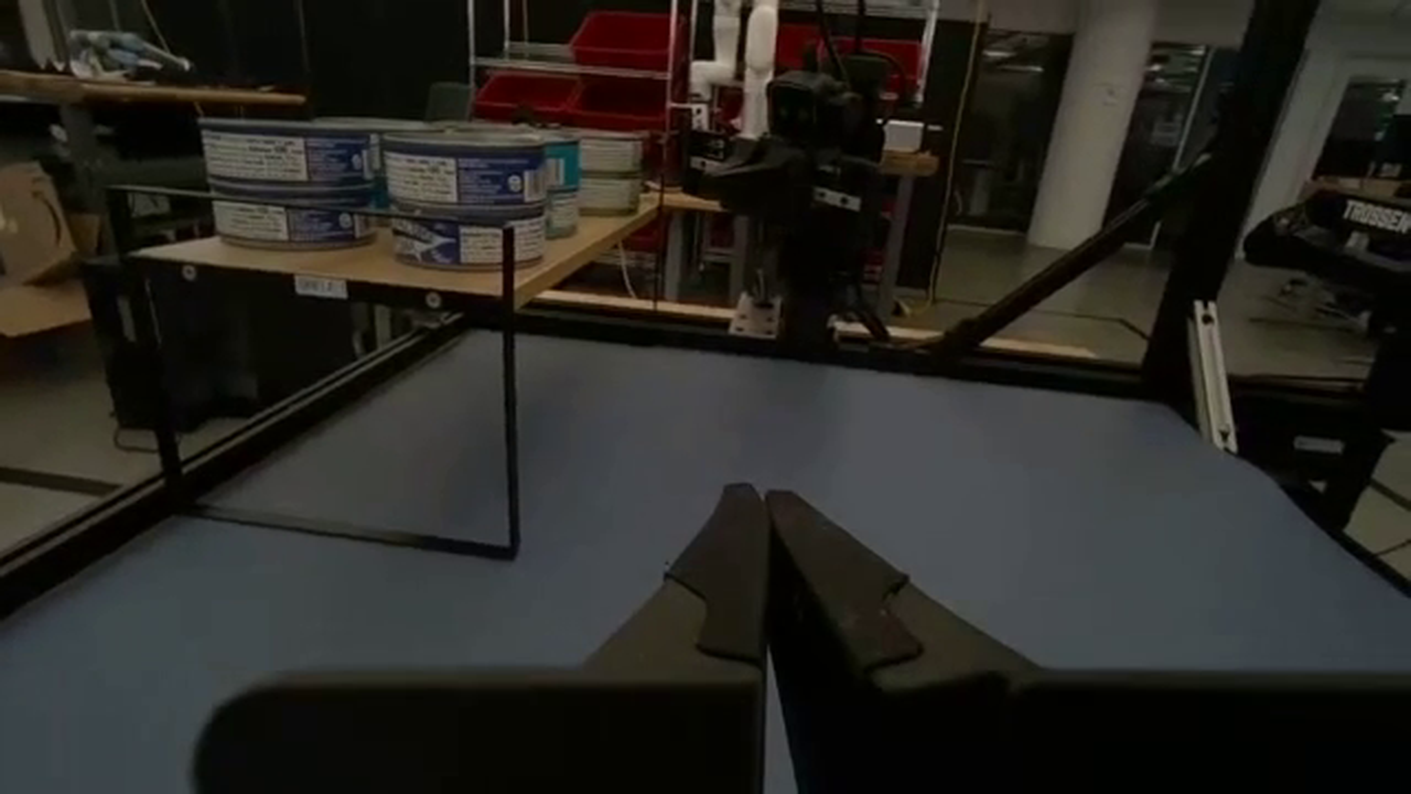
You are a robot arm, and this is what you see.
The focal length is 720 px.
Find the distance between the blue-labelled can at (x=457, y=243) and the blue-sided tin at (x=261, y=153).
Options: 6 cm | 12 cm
12 cm
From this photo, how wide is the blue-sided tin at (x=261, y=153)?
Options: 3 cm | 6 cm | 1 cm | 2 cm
3 cm
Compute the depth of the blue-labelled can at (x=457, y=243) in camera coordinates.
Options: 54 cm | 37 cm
37 cm
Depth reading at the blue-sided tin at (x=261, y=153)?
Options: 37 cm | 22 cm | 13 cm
37 cm
